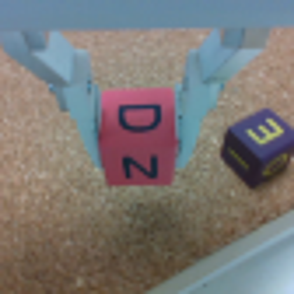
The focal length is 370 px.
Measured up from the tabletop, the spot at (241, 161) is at 1.8 cm.
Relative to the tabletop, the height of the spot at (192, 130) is 9.3 cm.
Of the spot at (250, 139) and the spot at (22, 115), the spot at (250, 139) is higher.
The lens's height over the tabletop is 22.5 cm.
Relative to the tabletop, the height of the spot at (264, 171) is 1.7 cm.
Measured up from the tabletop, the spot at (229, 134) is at 2.9 cm.
